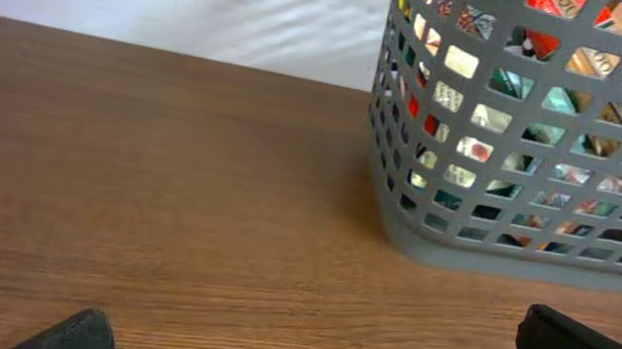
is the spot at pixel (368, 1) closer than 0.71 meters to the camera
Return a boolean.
True
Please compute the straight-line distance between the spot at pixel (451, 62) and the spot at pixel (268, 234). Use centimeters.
18.3 centimeters.
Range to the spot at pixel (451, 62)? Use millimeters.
244 millimeters.
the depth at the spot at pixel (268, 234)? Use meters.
0.319 meters.
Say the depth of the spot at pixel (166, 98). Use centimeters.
45.9 centimeters.
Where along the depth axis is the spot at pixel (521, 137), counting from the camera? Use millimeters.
231 millimeters.
